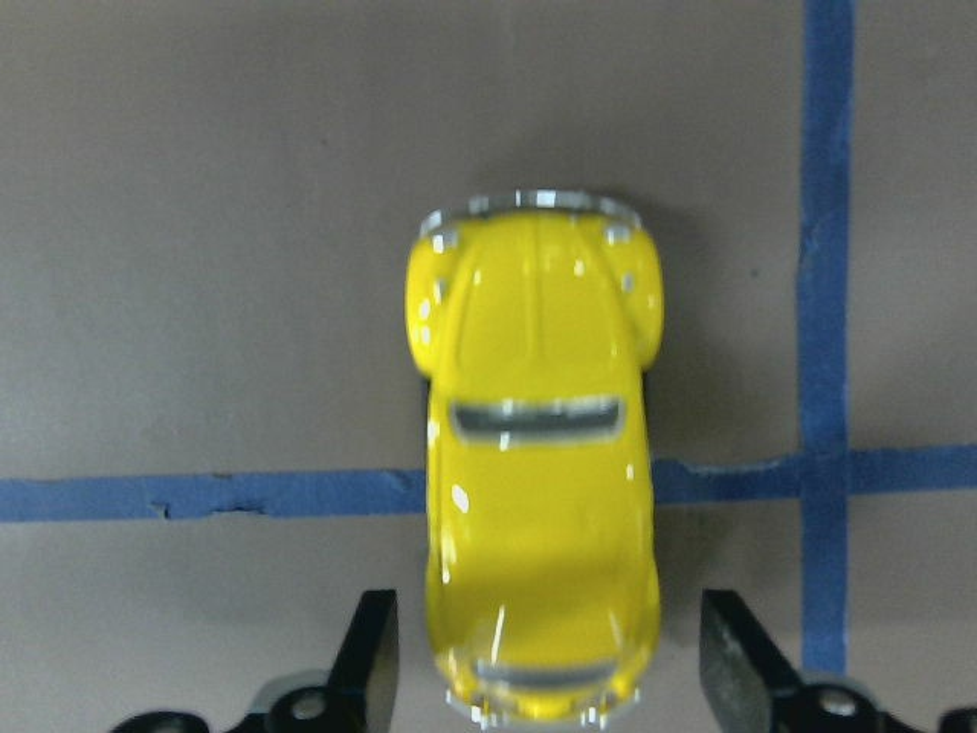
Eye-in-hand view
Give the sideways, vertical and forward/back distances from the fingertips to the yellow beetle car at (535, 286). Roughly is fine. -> 0 cm to the left; 8 cm up; 2 cm back
